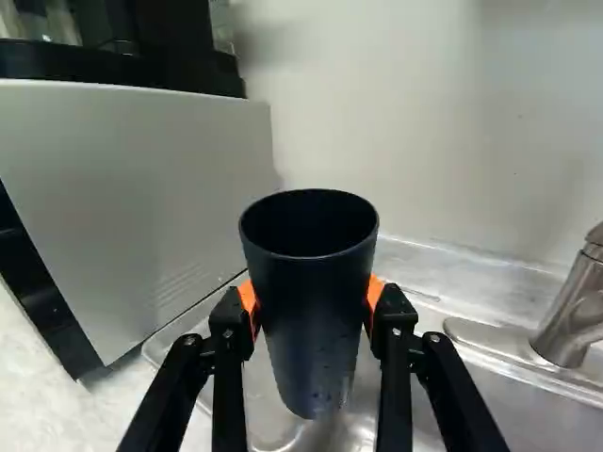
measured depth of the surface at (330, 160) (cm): 45.7
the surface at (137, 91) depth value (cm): 23.0
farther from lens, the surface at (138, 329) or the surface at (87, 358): surface at (138, 329)
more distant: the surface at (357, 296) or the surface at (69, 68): surface at (69, 68)
